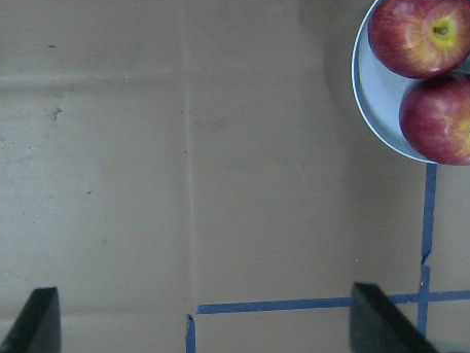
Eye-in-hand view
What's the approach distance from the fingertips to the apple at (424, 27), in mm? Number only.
215
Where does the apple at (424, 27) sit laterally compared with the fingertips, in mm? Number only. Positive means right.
181
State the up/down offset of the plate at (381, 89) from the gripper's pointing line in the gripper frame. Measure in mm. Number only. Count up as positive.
63
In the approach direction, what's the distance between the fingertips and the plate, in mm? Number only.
282
